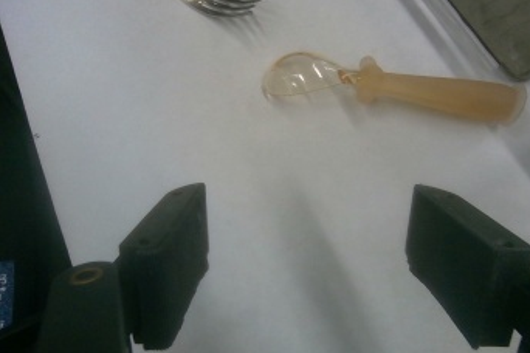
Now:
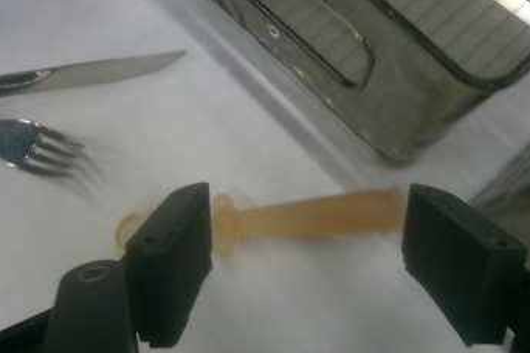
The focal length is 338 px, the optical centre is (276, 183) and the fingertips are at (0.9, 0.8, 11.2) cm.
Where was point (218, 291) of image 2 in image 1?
[343, 138]
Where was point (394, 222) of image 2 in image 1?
[507, 115]
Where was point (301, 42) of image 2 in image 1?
out of view
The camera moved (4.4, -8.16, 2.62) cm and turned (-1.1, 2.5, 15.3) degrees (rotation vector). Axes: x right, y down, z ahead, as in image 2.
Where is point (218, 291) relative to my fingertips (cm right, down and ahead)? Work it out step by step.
Match in image 1: (343, 138)
Lens distortion: small
Without the rotation = (343, 138) rotated by (1.1, -2.5, -15.3) degrees = (313, 118)
Parallax in y = 118 - 291 = -173 px
Pixels from centre = 118 - 183 = -65 px
Depth = (focal length * move down - pixels from centre * move ahead) / parallax = (338 * (-8.16) - (-65) * 2.62) / (-173) = (-2758.08 - (-170.3)) / (-173) = -2587.78 / (-173) = 15.0 cm
Right of the camera = (x - centre x) * depth / focal length = (218 - 276) * 15.0 / 338 = -2.6 cm
Down from the camera = (y - centre y) * depth / focal length = (291 - 183) * 15.0 / 338 = 4.8 cm
From the fingertips = (right, down, depth) - fingertips = (-2.6, 4.8, 15.0) - (0.9, 0.8, 11.2) = (-3.5, 4.0, 3.8) cm
Between the fingers? no
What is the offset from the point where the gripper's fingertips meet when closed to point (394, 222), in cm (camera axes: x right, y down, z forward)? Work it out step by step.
Match in image 1: (507, 115)
Lens distortion: small
Without the rotation = (507, 115) rotated by (1.1, -2.5, -15.3) degrees = (461, 55)
Parallax in y = 55 - 222 = -167 px
Pixels from centre = 55 - 183 = -128 px
Depth = (focal length * move down - pixels from centre * move ahead) / parallax = (338 * (-8.16) - (-128) * 2.62) / (-167) = (-2758.08 - (-335.36)) / (-167) = -2422.72 / (-167) = 14.5 cm
Right of the camera = (x - centre x) * depth / focal length = (394 - 276) * 14.5 / 338 = 5.1 cm
Down from the camera = (y - centre y) * depth / focal length = (222 - 183) * 14.5 / 338 = 1.7 cm
From the fingertips = (right, down, depth) - fingertips = (5.1, 1.7, 14.5) - (0.9, 0.8, 11.2) = (4.2, 0.9, 3.3) cm
Between the fingers? no
